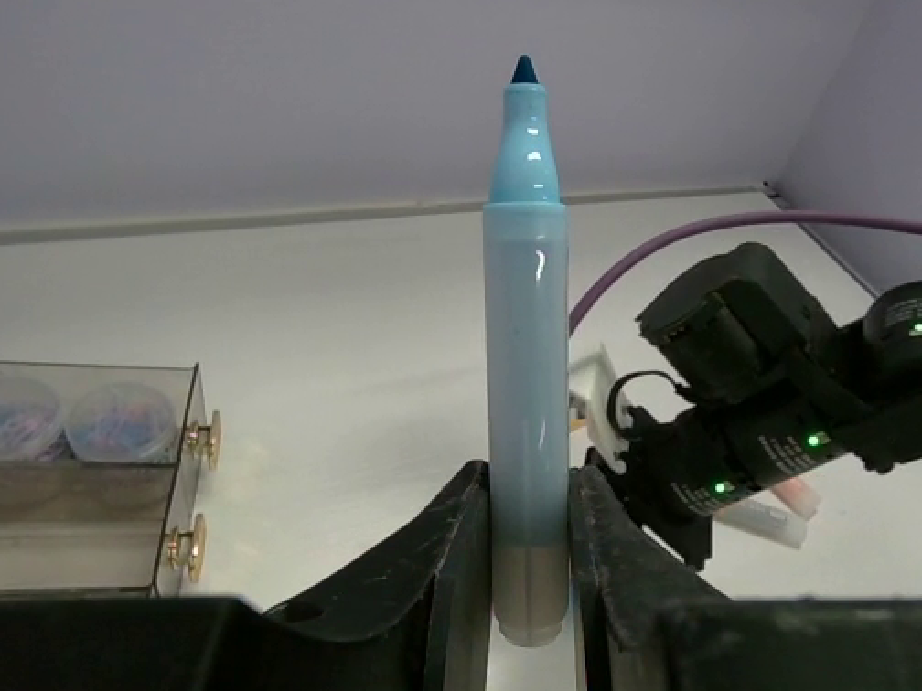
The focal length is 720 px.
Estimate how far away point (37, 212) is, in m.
0.608
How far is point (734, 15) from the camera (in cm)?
79.2
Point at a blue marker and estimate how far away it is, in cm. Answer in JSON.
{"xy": [525, 220], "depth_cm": 11.5}
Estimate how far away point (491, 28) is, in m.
0.675
